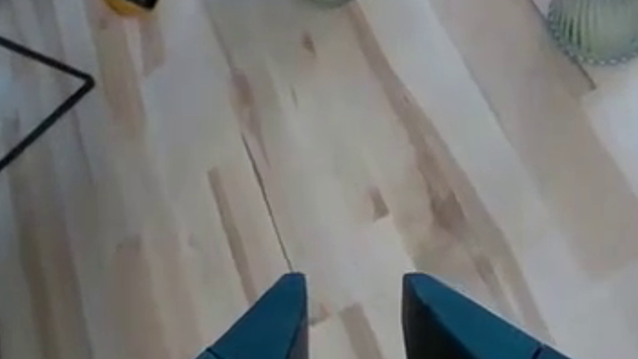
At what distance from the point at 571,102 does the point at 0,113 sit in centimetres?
62.9

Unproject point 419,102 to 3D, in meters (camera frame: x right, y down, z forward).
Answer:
(0.068, -0.052, 0.401)

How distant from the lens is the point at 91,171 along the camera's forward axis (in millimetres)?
576

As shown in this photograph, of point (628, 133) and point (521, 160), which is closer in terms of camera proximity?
point (628, 133)

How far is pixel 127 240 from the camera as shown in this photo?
526mm

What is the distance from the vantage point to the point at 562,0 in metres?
0.339

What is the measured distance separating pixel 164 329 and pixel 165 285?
0.118 ft

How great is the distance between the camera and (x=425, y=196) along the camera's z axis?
385 millimetres

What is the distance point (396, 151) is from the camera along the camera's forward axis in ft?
1.321

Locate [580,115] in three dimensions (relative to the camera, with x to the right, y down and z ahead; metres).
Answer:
(0.153, -0.037, 0.345)

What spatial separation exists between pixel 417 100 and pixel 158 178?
24.7cm

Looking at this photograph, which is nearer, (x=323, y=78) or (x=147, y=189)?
(x=323, y=78)

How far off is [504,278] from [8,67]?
2.061 feet

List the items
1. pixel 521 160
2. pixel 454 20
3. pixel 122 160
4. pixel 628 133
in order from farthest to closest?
1. pixel 122 160
2. pixel 454 20
3. pixel 521 160
4. pixel 628 133

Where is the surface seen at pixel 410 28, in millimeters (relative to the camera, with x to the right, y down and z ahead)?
(64, -106, 417)

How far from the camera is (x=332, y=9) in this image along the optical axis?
458mm

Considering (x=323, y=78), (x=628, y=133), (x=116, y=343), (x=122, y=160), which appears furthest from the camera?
(x=122, y=160)

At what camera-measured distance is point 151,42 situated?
1.855ft

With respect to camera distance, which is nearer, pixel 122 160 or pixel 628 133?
pixel 628 133

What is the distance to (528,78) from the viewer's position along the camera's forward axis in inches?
14.41

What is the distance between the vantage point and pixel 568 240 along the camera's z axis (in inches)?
13.11

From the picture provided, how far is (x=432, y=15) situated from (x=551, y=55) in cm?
8.9

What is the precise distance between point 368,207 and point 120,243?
252 millimetres
